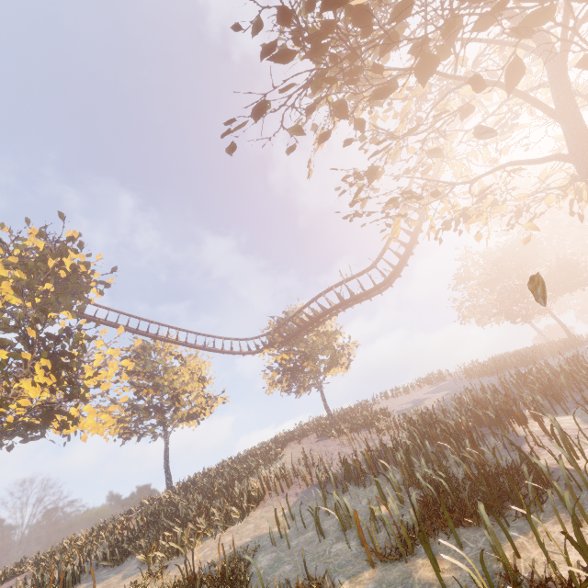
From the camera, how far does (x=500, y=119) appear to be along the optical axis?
795 centimetres

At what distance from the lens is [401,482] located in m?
9.66

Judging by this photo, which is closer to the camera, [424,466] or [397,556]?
[397,556]

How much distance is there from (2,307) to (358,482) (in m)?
20.8

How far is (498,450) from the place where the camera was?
8.34m

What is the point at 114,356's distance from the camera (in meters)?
18.4

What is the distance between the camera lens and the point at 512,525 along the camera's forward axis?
17.8 ft

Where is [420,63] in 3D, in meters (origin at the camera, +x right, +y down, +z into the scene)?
(1.99, -3.63, 4.63)

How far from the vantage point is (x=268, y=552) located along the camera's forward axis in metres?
8.51

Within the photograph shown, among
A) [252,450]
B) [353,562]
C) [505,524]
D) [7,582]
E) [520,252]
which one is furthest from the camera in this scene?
[520,252]

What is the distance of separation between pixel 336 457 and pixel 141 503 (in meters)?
18.1

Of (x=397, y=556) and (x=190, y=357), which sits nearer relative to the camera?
(x=397, y=556)

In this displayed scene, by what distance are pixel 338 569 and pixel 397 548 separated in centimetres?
153

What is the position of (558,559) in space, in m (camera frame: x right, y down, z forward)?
(3.81, 3.82, 4.24)

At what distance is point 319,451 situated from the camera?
1983 cm

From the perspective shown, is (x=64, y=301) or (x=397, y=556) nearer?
(x=397, y=556)

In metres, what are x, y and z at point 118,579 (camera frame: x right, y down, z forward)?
(-6.81, 11.04, 11.38)

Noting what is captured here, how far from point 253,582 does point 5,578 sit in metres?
23.4

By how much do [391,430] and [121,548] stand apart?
15.8 m

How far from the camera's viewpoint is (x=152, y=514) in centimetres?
1827

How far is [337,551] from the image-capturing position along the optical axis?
276 inches

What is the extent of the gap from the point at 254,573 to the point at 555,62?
13.2 meters

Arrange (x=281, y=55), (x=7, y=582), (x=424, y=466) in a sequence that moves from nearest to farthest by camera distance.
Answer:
(x=281, y=55) → (x=424, y=466) → (x=7, y=582)
